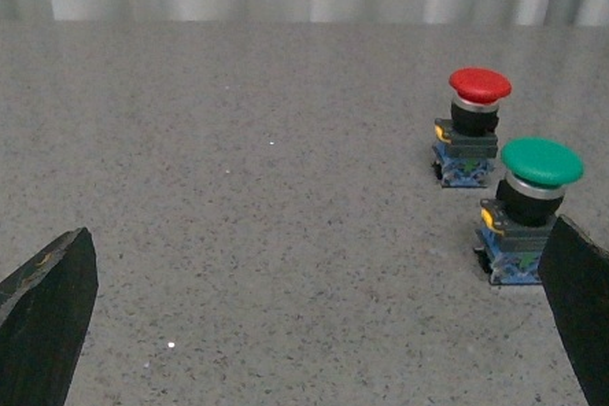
If the photo were flipped vertically, which side would the red-capped button near (478, 84) be on, left or right?
1. left
2. right
2

Trimming the image upward from its lower edge, which of the red-capped button near (478, 84) or the green button near (542, 162) is the first to be trimmed off?
1. the green button
2. the red-capped button
1

Which image half, right or left, should the arm drop a lid in so it is on the other side from the green button near (542, 162)?
1. left
2. right
1

